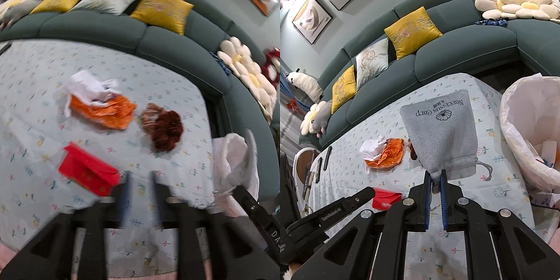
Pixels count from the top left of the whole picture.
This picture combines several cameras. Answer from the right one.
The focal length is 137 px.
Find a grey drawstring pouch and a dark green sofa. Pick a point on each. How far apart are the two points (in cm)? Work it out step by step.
Grey drawstring pouch: at (443, 134), depth ≈ 11.5 cm
Dark green sofa: at (456, 52), depth ≈ 66.2 cm
Difference in the image plane ≈ 51.9 cm
Depth difference = 66.2 − 11.5 = 54.7 cm
Distance = √(difference in the image plane² + depth difference²) = √(51.9² + 54.7²) = 75.4 cm
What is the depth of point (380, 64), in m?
0.933
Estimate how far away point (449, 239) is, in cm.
18.4
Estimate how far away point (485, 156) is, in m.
0.232
